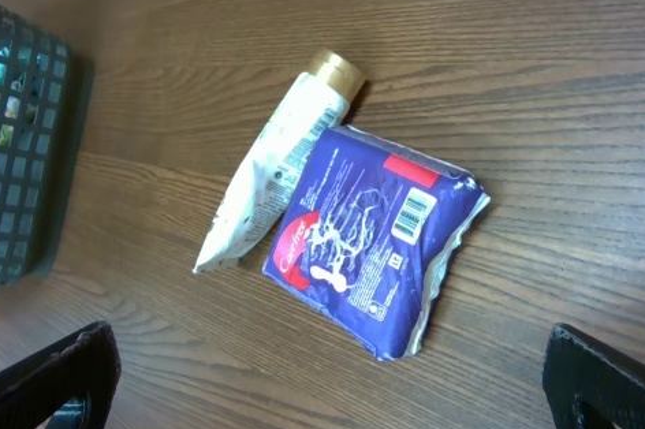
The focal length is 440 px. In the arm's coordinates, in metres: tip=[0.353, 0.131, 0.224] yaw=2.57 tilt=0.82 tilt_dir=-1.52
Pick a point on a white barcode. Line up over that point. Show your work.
White barcode: at (418, 205)
Going straight down, the gripper lands at: (518, 300)
Error right in the picture: about -0.046 m
Error up in the picture: about 0.060 m
Picture right, in the arm's axes = (cos(yaw), sin(yaw)) = (cos(2.57), sin(2.57)) = (-0.841, 0.541)
Picture up, in the arm's axes = (-sin(yaw), cos(yaw)) = (-0.541, -0.841)
Move = error right * picture right + error up * picture up = -0.046 * (-0.841, 0.541) + 0.060 * (-0.541, -0.841) = (0.006, -0.075) m
New position = tip + move = (0.353, 0.131) + (0.006, -0.075) = (0.359, 0.056) m
Distance to move = sqrt(0.006^2 + (-0.075)^2) = 0.075 m
Lined up to begin with (within 0.02 m)? 0.075 >= 0.02, so no
